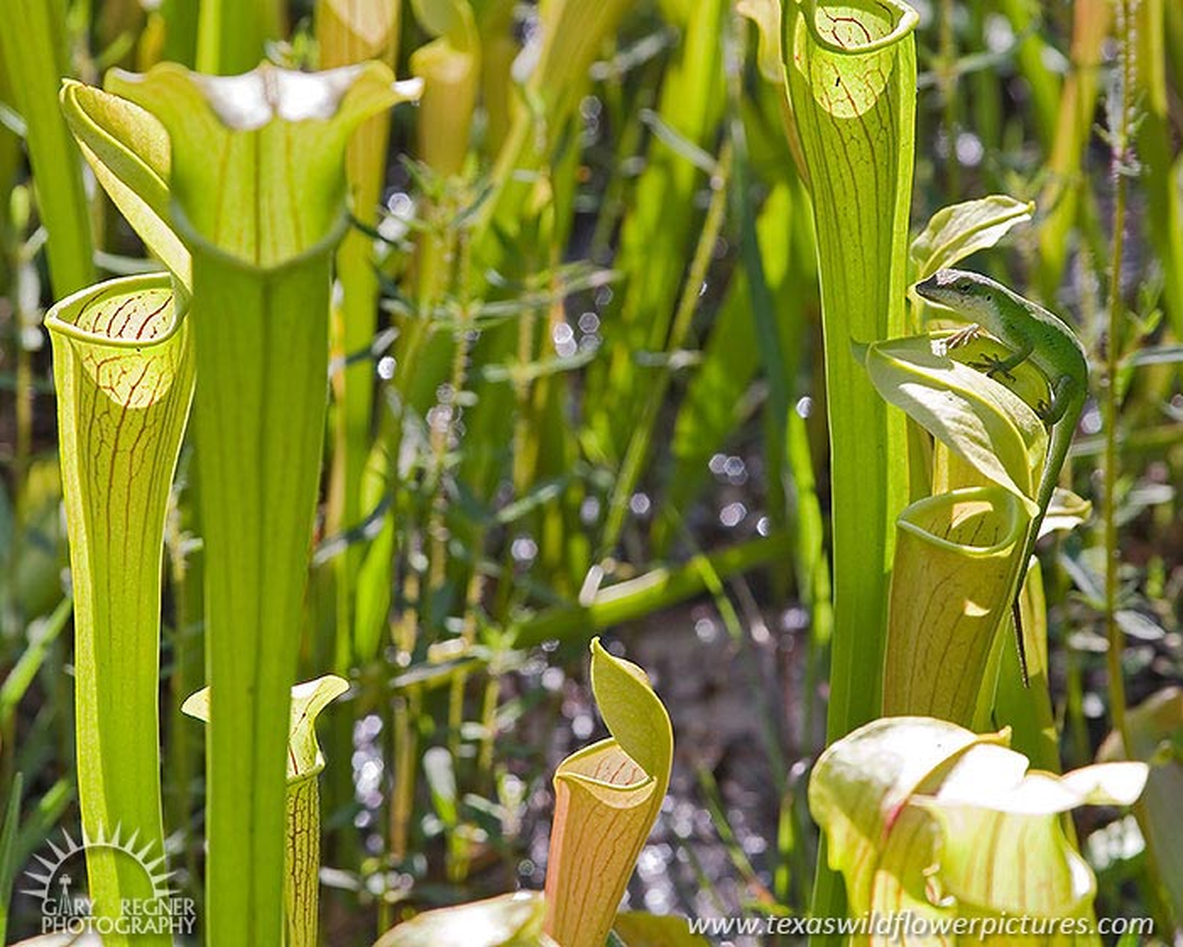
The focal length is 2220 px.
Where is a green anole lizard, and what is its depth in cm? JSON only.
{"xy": [1041, 354], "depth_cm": 64.2}
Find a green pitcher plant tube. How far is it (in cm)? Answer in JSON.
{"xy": [256, 421], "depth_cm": 50.4}
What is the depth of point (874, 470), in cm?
62.4
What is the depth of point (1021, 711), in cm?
68.3
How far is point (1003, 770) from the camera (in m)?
0.512
